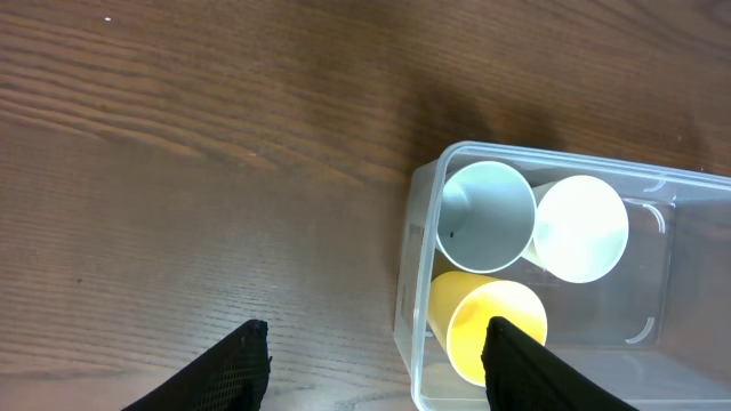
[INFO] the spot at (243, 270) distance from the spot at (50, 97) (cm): 19.7
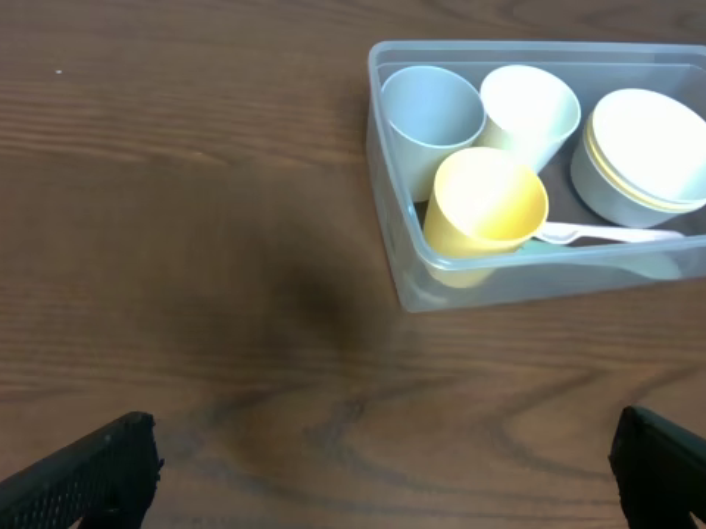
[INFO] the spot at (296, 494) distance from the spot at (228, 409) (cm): 6.7
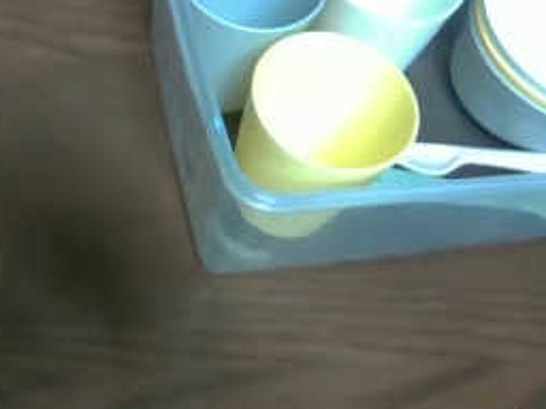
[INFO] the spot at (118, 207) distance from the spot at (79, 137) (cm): 4.7
